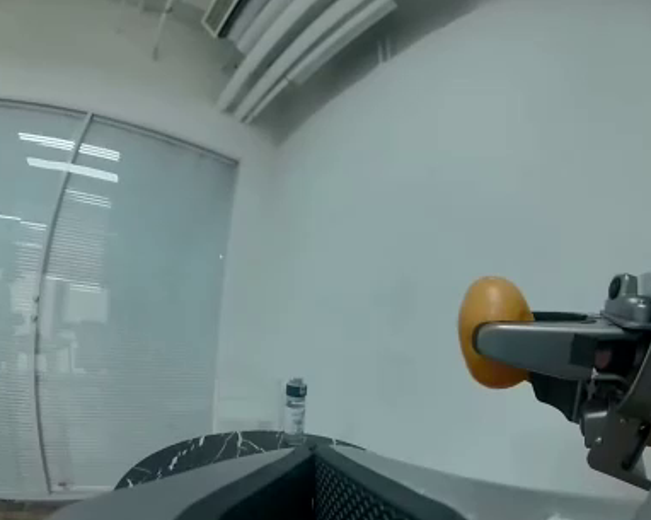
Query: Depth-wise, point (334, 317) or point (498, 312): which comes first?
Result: Of point (334, 317) and point (498, 312), nearest the camera position is point (498, 312).
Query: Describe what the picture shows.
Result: A robot gripper on the right holds an orange, egg-shaped object in a pale-walled room, with a small dark-capped bottle standing on a black marbled surface and large glass panels on the left.
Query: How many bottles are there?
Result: one
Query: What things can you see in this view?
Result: orange oval object, gripper, small bottle, dark marbled surface, glass panels, ceiling pipes
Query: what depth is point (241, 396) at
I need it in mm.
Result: Point (241, 396) is at a depth of 1233 mm.
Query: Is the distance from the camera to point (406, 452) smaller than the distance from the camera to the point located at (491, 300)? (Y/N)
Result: N
